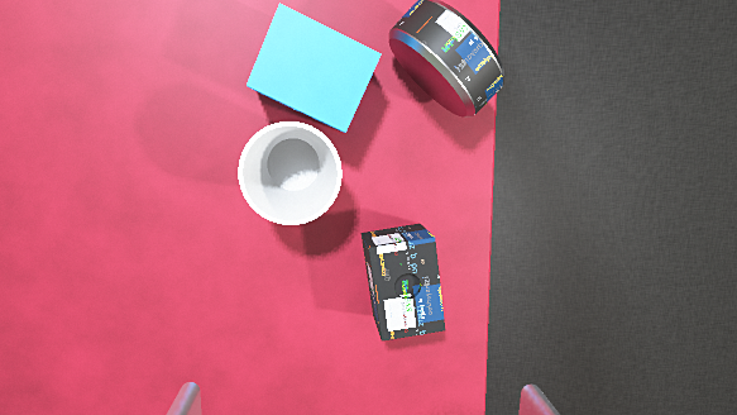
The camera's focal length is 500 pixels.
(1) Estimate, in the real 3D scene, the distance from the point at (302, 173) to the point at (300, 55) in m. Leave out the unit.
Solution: 0.104
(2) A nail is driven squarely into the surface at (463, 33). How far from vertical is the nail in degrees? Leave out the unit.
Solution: 11
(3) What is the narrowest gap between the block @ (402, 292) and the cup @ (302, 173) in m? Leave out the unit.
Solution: 0.050
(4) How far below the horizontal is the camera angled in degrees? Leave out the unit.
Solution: 78
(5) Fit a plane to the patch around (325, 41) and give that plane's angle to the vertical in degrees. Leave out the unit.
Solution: 90
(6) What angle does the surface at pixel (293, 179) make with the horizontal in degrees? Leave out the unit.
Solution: 0
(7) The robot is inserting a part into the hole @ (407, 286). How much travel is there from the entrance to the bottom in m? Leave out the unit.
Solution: 0.005
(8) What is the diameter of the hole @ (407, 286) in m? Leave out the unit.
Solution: 0.021
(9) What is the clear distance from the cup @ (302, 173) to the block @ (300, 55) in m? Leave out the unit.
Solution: 0.007
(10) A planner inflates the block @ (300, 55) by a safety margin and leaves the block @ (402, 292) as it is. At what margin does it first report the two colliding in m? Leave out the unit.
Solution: 0.087
